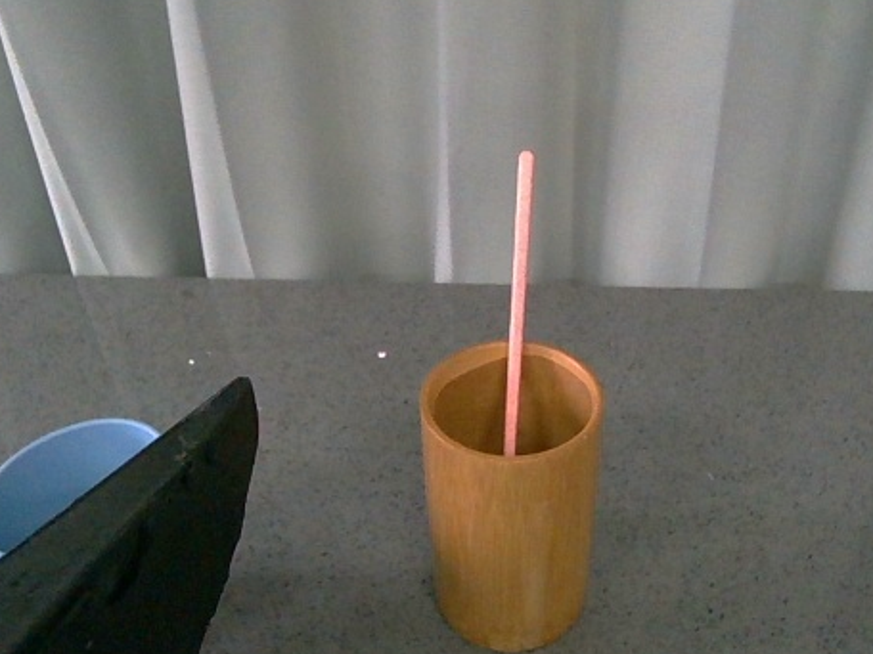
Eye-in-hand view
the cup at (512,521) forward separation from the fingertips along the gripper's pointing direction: 14.0 cm
